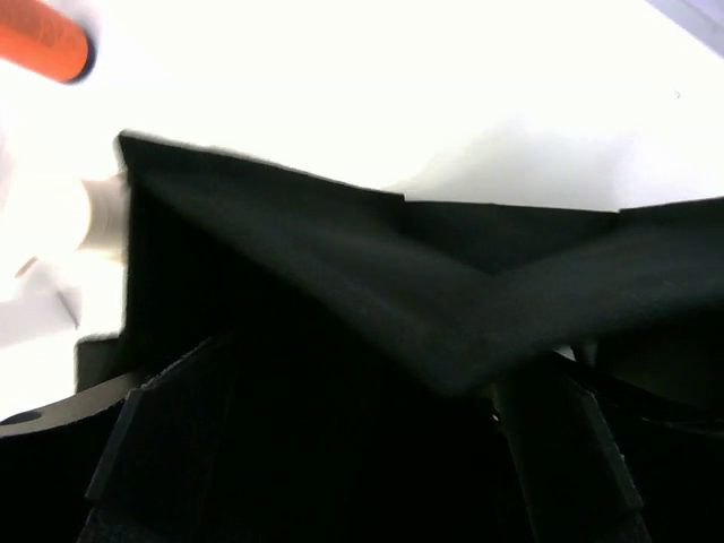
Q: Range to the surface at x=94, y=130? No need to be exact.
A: 0.41 m.
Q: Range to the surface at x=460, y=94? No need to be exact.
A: 0.37 m.
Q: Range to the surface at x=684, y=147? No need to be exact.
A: 0.36 m.
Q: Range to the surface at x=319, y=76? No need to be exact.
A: 0.38 m.
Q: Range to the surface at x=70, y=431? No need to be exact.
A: 0.07 m.
